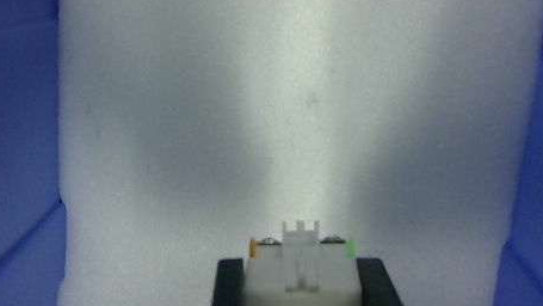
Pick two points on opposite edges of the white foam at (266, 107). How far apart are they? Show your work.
Real size ≈ 19.2 cm
Edges: (61, 94), (524, 124)
Size in pixels = √((524 - 61)² + (124 - 94)²) = 464 px
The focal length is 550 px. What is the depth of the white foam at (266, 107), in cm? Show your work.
Depth = focal length · real size / size in pixels = 550 · 19.2 / 464 = 22.8 cm
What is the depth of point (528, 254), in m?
0.224
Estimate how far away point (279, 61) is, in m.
0.226
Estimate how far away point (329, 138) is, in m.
0.232
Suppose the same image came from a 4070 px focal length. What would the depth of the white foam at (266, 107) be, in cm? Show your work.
Depth = focal length · real size / size in pixels = 4070 · 19.2 / 464 = 168.4 cm
